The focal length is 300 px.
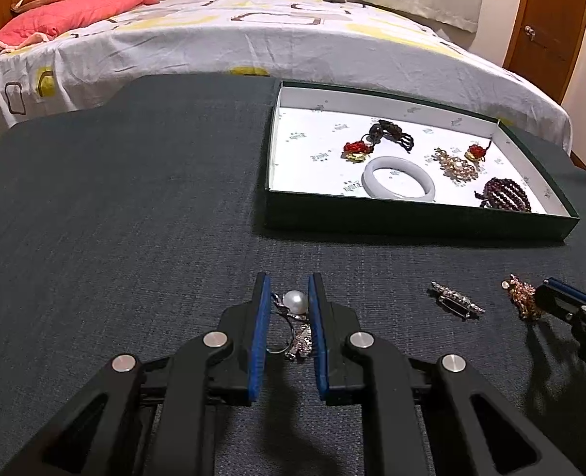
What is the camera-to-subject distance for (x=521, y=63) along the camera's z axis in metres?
1.481

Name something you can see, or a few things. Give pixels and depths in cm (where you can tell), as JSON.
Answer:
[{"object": "white bangle", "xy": [398, 183]}, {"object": "round table", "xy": [97, 212], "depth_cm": 20.6}, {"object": "green tray", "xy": [412, 222], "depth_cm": 20.6}, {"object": "pearl earring", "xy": [294, 301], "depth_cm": 17.0}, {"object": "bed", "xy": [242, 37], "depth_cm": 47.1}]

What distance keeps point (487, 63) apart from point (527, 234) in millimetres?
679

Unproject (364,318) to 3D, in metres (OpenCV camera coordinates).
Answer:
(0.043, 0.049, 0.172)

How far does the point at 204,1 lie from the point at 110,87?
798mm

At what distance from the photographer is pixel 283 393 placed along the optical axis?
0.139 m

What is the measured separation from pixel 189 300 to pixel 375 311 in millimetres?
113

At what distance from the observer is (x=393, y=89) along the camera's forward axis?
50.2cm

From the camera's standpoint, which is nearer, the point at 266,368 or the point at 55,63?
the point at 266,368

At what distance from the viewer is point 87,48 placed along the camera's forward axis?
1.512ft

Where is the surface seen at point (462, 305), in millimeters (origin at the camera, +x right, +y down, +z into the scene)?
(112, 47, 173)

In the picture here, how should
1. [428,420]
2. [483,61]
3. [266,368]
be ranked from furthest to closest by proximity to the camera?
1. [483,61]
2. [266,368]
3. [428,420]

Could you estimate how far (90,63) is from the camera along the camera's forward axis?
47.8 centimetres

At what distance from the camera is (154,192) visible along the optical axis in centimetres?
22.7

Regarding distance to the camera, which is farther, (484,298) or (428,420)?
(484,298)

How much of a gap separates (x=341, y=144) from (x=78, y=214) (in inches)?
10.26

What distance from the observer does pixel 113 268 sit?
17.5 centimetres

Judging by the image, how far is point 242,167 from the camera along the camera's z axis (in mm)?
258
